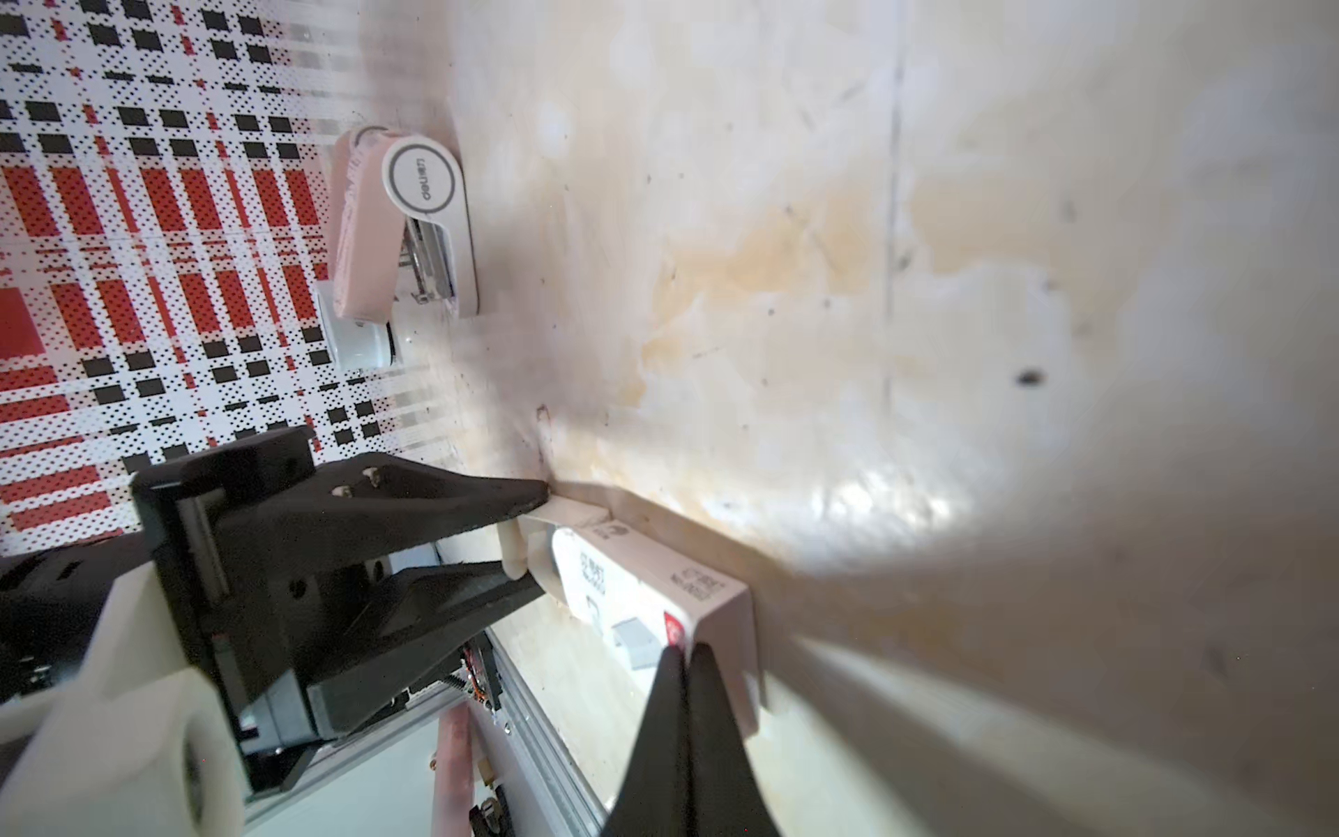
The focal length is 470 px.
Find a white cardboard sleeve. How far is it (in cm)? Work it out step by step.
Pixel: (644, 594)
Endpoints: (633, 676), (691, 559)
Apparent span = sqrt((691 - 633)^2 + (676 - 559)^2) = 131 px
True span: about 2.9 cm
Depth = focal length * true span / apparent span = 470 * 2.9 / 131 = 10.4 cm
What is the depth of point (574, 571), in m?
0.136
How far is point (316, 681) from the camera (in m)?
0.141
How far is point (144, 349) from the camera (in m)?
0.569
